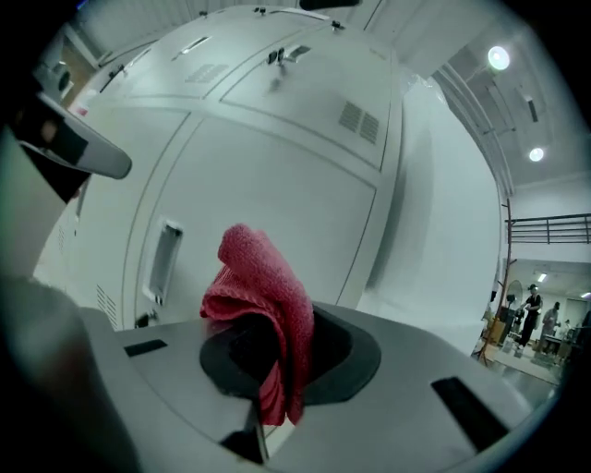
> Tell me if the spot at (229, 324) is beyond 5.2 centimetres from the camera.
Yes.
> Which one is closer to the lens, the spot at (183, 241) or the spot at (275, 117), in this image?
The spot at (183, 241).
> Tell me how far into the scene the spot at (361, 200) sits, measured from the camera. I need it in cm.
Approximately 16.7 centimetres.
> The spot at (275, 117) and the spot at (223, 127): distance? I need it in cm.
Approximately 7.3 centimetres.
